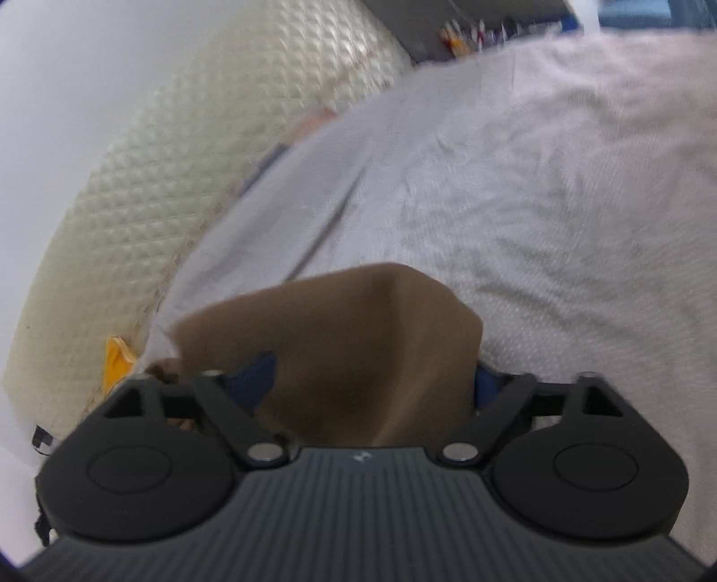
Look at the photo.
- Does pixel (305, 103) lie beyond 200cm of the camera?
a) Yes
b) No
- b) No
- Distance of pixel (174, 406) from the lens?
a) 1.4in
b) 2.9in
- b) 2.9in
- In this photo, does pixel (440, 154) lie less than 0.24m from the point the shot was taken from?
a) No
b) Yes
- a) No
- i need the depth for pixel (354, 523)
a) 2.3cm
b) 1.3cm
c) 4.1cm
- c) 4.1cm
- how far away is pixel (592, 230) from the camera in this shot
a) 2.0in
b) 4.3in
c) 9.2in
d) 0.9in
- c) 9.2in
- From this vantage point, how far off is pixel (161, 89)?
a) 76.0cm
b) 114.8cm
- a) 76.0cm
